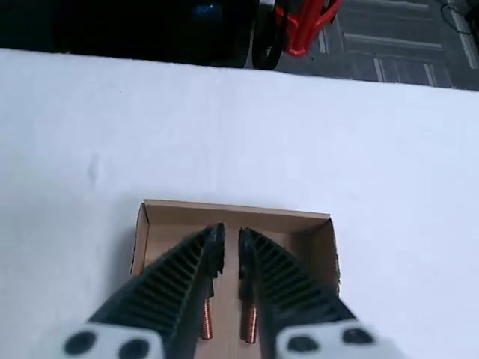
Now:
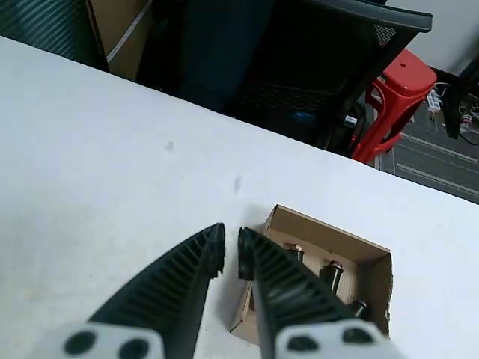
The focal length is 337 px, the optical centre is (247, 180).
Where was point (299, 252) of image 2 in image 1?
hidden
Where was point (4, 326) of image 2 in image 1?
out of view
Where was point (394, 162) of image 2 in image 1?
[341, 34]
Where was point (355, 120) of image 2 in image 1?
[272, 1]
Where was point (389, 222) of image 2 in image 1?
[329, 155]
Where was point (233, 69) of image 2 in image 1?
out of view
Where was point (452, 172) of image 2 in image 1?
[405, 28]
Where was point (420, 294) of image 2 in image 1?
[383, 247]
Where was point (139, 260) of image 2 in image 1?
out of view
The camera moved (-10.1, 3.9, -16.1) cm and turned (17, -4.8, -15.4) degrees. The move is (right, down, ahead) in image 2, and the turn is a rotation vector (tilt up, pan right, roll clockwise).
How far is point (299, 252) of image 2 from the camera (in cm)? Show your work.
Same point in image 1: hidden, so can't triangulate
Estimated depth ≈ 41.0 cm
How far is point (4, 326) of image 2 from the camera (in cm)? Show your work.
Same point in image 1: out of view, so can't triangulate
Estimated depth ≈ 31.5 cm
